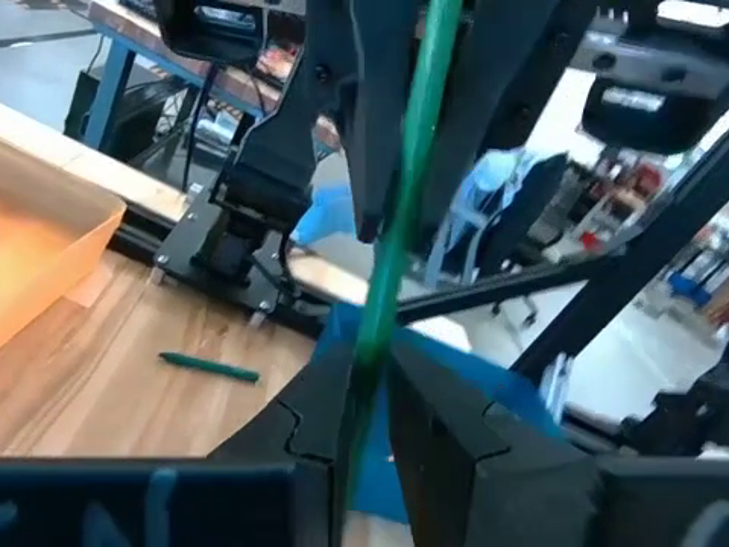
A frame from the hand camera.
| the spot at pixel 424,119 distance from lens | 121 millimeters |
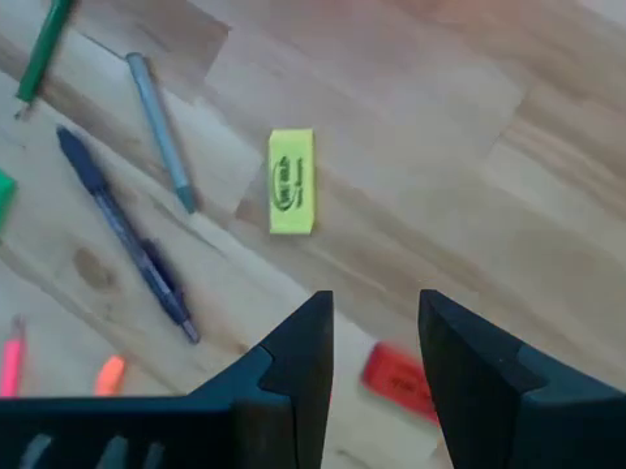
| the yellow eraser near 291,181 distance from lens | 201 millimeters |
